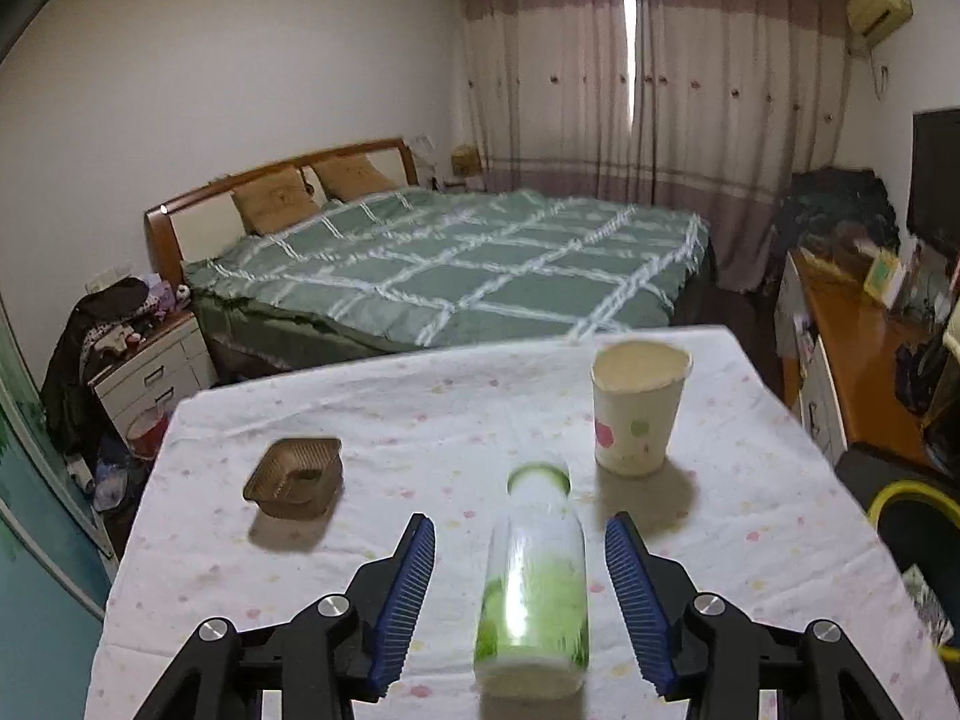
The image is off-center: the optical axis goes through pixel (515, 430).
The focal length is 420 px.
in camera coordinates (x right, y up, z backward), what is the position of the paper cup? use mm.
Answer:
(79, 29, -262)
